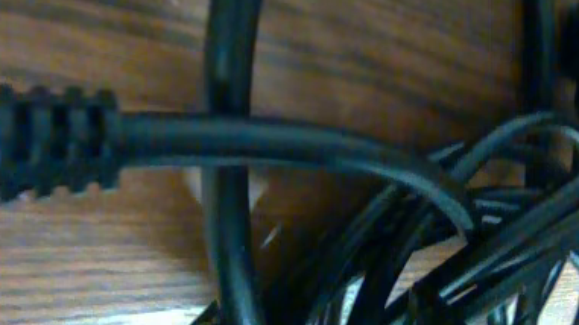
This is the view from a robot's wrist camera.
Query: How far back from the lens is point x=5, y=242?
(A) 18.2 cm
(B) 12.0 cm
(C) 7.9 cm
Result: (C)
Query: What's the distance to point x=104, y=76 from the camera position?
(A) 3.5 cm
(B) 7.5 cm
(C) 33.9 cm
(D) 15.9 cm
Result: (B)
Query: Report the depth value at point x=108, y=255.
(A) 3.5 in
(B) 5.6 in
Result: (A)
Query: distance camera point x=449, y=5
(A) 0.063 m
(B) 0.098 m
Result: (B)
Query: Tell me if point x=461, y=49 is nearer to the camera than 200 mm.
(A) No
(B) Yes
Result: (B)
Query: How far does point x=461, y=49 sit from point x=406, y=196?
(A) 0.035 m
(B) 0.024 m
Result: (A)
